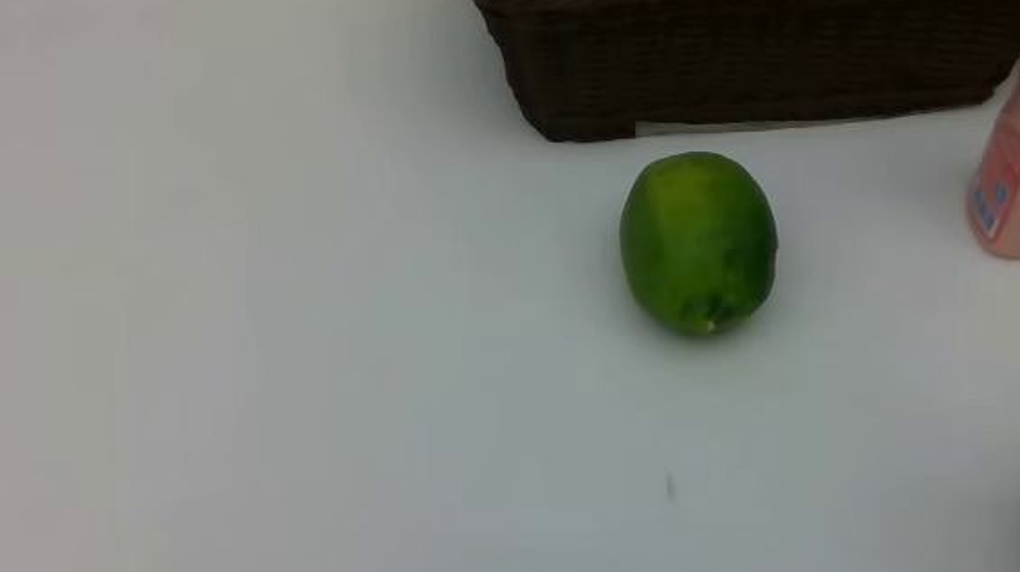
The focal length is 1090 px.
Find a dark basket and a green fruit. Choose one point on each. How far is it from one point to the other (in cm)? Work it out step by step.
Dark basket: pixel (623, 29), depth ≈ 45.7 cm
Green fruit: pixel (699, 237), depth ≈ 41.8 cm
Offset in the image plane ≈ 9.4 cm
Depth offset = 45.7 − 41.8 = 3.9 cm
Straight-line distance = √(offset in the image plane² + depth offset²) = √(9.4² + 3.9²) = 10.2 cm
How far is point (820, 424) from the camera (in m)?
0.424
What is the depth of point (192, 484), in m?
0.414
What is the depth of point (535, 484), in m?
0.410
